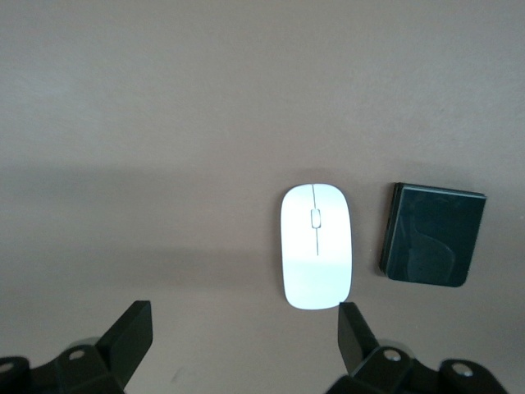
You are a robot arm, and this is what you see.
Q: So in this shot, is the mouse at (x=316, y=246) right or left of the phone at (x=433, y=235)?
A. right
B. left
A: B. left
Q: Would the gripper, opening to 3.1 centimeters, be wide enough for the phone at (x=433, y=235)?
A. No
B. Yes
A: A. No
